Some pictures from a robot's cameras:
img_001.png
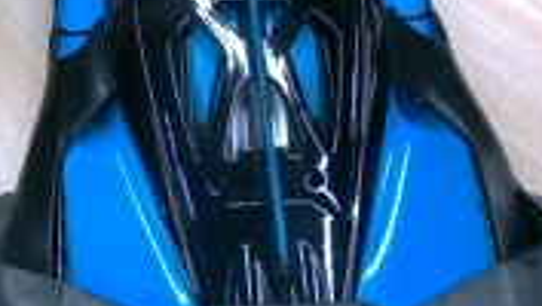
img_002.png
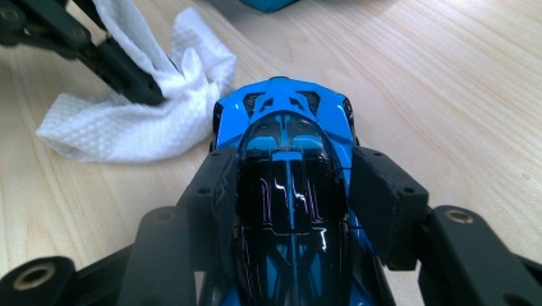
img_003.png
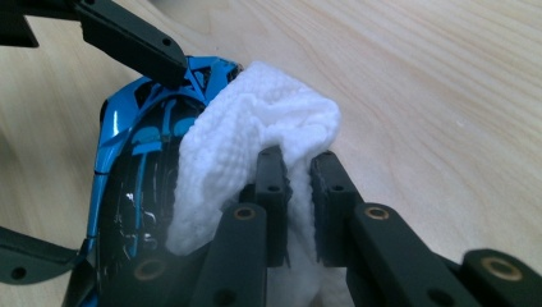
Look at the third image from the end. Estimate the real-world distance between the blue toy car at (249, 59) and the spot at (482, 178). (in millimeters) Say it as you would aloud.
thirty-four millimetres

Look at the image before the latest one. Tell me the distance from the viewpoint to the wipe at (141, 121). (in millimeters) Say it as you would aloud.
one hundred forty-two millimetres

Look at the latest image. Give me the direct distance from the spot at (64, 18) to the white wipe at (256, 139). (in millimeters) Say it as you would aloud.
eighty-three millimetres

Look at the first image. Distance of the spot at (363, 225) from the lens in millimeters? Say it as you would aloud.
seventy-four millimetres

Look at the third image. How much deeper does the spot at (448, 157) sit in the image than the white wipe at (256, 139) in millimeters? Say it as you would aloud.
twenty-eight millimetres

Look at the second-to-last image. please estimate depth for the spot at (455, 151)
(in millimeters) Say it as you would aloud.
one hundred forty-six millimetres

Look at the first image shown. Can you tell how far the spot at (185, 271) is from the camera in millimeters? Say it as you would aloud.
seventy-two millimetres

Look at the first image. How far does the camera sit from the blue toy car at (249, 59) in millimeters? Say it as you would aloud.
ninety-two millimetres

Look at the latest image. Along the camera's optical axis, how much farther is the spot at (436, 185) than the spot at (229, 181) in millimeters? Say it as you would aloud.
thirty millimetres

